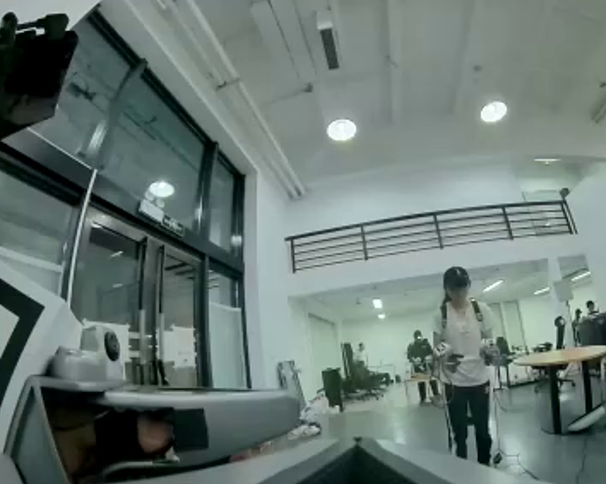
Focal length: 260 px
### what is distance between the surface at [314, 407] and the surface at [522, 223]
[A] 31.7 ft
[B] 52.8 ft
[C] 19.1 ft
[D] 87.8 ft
[C] 19.1 ft

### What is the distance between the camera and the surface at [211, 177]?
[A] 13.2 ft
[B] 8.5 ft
[A] 13.2 ft

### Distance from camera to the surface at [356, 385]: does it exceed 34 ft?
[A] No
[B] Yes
[A] No

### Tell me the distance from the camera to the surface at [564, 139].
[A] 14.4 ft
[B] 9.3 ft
[A] 14.4 ft

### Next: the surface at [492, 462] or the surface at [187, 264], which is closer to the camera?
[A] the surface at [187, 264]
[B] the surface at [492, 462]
[B] the surface at [492, 462]

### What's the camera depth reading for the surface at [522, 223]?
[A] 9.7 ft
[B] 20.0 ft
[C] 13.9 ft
[C] 13.9 ft

